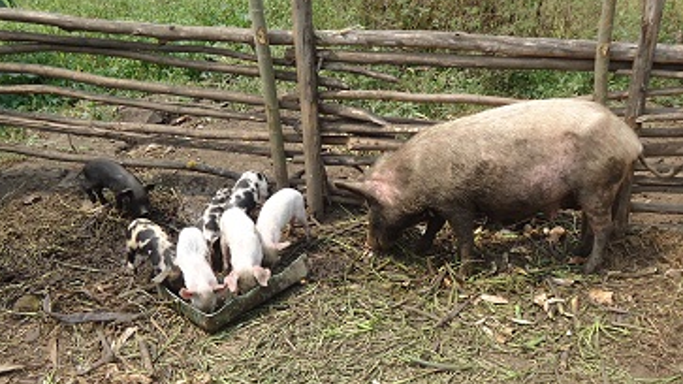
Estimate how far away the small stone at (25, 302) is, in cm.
434.4
